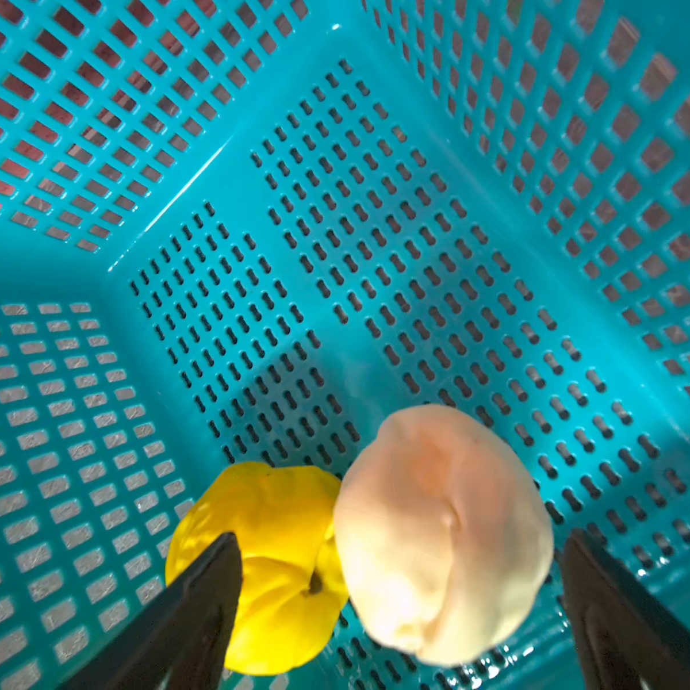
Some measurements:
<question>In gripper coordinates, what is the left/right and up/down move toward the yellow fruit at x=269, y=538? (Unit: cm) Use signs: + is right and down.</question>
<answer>(-4.3, 3.2)</answer>
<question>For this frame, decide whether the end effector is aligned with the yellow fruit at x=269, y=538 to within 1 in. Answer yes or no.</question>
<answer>No</answer>
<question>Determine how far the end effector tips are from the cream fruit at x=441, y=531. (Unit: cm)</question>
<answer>2.3</answer>
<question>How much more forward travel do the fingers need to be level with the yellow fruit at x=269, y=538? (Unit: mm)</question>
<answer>29</answer>
